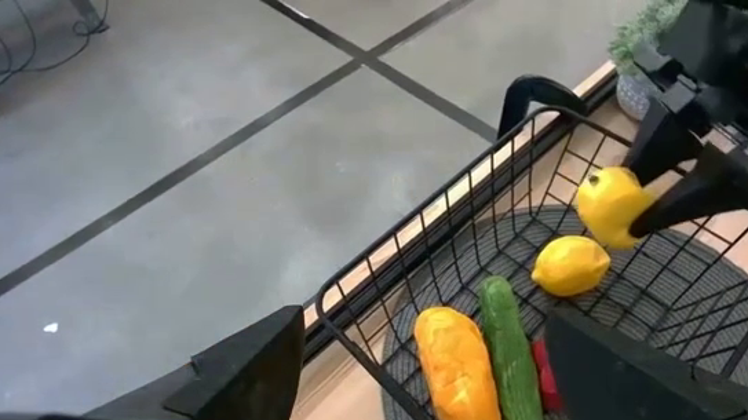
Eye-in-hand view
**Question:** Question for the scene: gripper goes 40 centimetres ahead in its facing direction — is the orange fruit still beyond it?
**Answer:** no

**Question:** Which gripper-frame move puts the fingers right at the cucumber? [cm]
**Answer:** 8.4 centimetres to the right; 15.7 centimetres down; 19.9 centimetres forward

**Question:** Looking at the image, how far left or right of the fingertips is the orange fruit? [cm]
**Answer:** 3.7 centimetres to the right

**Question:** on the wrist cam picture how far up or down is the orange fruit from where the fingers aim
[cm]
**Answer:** 14.8 centimetres down

